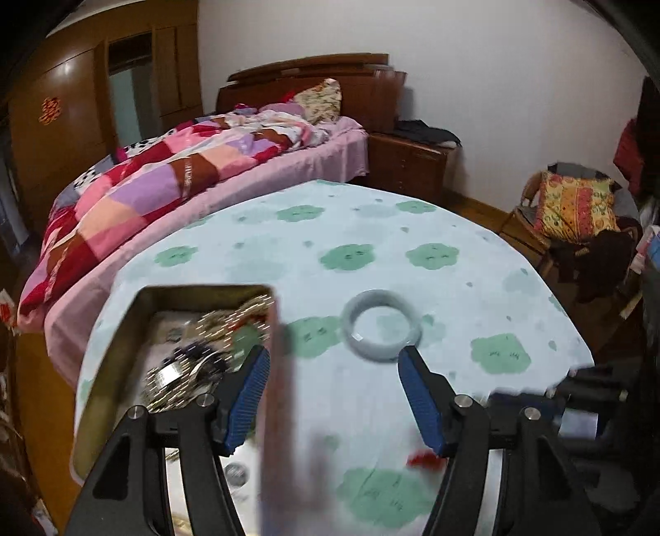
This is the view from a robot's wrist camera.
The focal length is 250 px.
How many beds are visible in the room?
One bed.

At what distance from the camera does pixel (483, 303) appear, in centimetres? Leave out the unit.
23.9

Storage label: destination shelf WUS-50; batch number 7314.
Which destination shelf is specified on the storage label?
The specified destination shelf is WUS-50.

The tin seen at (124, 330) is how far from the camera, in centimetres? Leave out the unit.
17.1

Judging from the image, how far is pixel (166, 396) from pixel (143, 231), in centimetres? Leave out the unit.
72.2

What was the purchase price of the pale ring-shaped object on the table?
The price of that object cannot be determined from the photo.

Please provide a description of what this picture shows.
The picture shows a bedroom in which a gripper with two dark fingers is held over a table covered with a green-patterned white cloth, on which lie a pale ring-shaped object and an open container of jewellery-like items, with a bed, a wooden cabinet and a chair in the background.

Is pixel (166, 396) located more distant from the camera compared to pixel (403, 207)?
no

